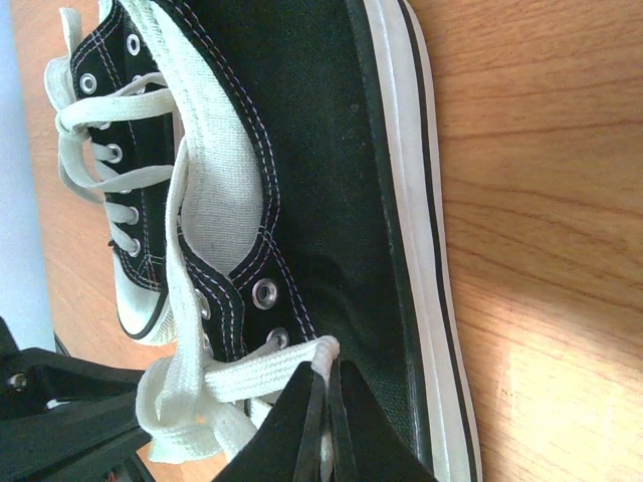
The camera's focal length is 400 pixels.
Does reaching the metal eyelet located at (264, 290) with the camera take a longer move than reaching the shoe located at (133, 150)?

no

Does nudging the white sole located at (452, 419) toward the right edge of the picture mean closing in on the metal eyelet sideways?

no

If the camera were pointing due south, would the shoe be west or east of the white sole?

east

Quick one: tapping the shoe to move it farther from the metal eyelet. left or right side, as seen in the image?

right

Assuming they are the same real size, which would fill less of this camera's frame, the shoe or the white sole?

the shoe

